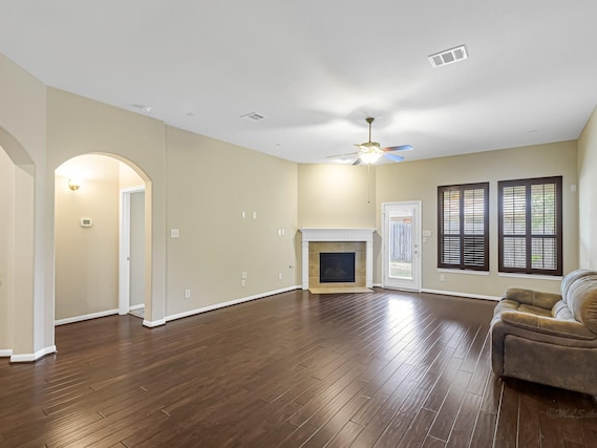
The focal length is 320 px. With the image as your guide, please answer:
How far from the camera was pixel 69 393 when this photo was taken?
283cm

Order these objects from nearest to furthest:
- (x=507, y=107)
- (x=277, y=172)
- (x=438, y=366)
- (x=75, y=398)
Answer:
(x=75, y=398)
(x=438, y=366)
(x=507, y=107)
(x=277, y=172)

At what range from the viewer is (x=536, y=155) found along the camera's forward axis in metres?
6.13

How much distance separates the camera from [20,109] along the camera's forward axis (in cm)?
331

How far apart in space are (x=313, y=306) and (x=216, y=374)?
2.96 meters

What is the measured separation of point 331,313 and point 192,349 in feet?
8.16

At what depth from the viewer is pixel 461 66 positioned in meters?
3.18

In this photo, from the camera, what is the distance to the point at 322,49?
290cm

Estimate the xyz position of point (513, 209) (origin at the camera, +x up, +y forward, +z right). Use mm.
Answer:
(292, 6370, 4288)

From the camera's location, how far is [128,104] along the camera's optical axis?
4.23 metres

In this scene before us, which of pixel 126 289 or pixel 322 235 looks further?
pixel 322 235

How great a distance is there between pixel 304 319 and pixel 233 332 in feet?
3.92

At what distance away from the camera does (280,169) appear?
7.34 metres

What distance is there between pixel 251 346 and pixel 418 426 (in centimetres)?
218

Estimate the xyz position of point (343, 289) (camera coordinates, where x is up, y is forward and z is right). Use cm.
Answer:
(-154, 757, 107)

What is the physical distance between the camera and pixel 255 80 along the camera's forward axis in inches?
138

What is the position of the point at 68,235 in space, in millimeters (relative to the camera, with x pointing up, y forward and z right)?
(-179, 4934, -3548)

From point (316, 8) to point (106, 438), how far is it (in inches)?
135

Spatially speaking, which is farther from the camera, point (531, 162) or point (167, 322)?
point (531, 162)

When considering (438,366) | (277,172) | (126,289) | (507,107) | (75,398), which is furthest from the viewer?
(277,172)

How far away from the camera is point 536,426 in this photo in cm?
236

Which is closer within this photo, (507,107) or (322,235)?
(507,107)

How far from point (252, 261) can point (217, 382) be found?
11.7 feet
